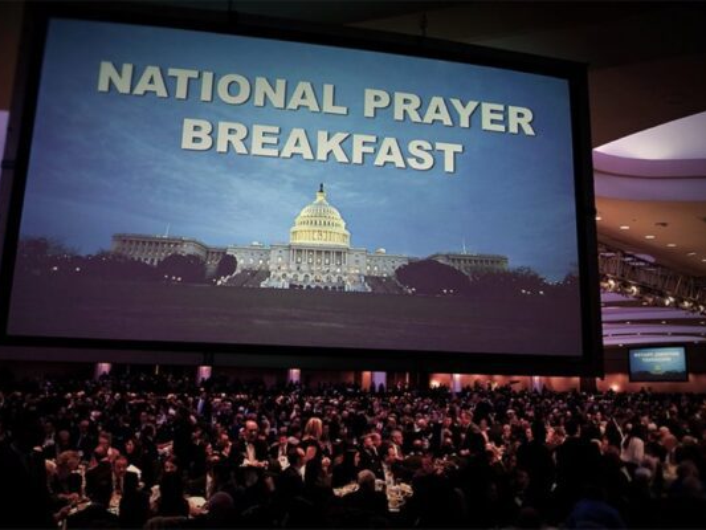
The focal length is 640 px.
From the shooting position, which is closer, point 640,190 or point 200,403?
point 640,190

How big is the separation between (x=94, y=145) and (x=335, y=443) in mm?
5576

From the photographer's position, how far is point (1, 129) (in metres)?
10.9

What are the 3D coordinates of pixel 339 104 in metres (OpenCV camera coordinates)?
(-0.12, -1.48, 5.93)

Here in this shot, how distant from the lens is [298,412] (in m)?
15.8

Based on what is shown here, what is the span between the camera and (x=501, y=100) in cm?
627

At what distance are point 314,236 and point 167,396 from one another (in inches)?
703

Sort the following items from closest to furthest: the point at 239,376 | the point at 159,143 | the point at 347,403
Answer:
the point at 159,143
the point at 347,403
the point at 239,376

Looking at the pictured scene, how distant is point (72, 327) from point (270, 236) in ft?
5.91

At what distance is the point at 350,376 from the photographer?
40753 millimetres

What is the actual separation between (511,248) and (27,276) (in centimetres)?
425

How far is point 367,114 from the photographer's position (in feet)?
19.6

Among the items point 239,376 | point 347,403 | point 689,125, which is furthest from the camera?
point 239,376

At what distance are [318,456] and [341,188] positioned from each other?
3.51 meters

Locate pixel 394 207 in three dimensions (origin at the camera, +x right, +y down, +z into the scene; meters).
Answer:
(0.38, -0.53, 5.91)

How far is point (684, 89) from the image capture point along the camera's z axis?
24.1 feet

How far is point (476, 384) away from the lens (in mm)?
40461

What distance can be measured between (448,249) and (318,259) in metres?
1.20

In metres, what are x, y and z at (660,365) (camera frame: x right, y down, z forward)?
(15.21, 4.95, 31.75)

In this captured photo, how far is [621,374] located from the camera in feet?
144

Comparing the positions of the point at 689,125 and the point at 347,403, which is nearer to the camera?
the point at 689,125

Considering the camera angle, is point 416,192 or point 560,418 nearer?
point 416,192

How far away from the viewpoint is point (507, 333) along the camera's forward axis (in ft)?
19.3
